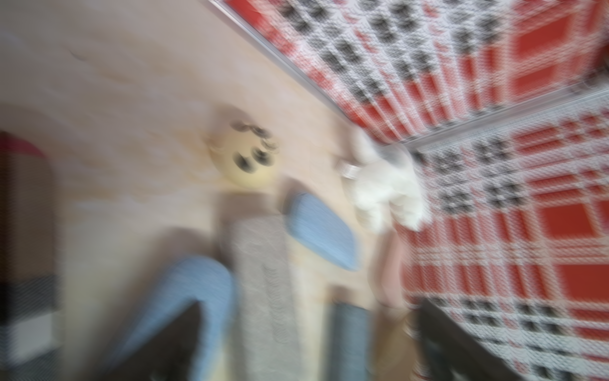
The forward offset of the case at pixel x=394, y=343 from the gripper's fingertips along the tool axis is 14.8 cm.
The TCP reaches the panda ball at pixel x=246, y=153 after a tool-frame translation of 6.0 cm to the left, 2.2 cm up and 14.0 cm forward.
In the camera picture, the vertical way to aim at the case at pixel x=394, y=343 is down.
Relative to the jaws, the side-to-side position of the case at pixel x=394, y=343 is 14.5 cm to the right.
